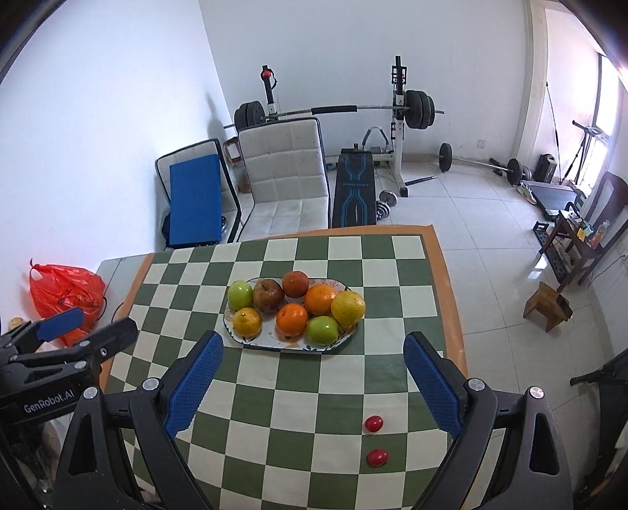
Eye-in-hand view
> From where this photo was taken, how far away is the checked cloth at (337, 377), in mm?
400
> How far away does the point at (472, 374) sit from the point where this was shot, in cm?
92.5
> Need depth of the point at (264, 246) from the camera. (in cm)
62.5
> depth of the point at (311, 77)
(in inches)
61.8
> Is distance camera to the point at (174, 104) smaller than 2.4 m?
yes
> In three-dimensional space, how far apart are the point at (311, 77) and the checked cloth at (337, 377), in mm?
2136
